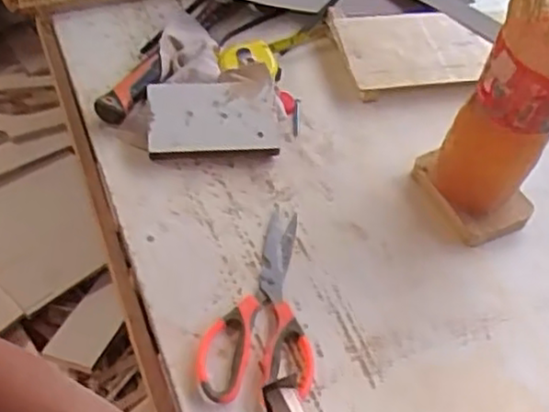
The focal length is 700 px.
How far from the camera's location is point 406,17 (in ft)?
2.812

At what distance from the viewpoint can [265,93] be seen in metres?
0.734

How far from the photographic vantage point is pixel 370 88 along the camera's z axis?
786mm

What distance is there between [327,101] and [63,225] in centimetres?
86.2

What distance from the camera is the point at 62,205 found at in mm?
1473

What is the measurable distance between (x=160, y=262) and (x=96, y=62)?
290 mm

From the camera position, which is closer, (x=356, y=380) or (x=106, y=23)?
(x=356, y=380)

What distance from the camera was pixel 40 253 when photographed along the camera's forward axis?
1478 millimetres

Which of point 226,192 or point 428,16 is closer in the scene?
point 226,192

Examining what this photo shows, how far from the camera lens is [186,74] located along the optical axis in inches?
29.90

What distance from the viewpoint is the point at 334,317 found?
63.1 centimetres

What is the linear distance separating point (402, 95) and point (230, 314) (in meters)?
0.340

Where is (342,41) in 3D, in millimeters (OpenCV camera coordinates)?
(78, -190, 810)

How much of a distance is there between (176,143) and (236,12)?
0.773ft

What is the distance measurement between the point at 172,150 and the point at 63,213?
33.45 inches

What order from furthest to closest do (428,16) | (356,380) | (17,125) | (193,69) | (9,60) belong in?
1. (9,60)
2. (17,125)
3. (428,16)
4. (193,69)
5. (356,380)

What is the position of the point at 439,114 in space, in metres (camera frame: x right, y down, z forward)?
(0.182, -0.101, 0.781)

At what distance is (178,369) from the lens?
0.590m

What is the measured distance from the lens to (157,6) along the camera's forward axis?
2.745ft

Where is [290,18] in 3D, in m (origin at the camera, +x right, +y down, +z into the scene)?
(0.019, -0.224, 0.837)

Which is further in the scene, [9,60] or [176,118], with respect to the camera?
[9,60]

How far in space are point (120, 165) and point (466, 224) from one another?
0.349 metres

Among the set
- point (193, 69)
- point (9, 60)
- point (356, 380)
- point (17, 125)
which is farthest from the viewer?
point (9, 60)
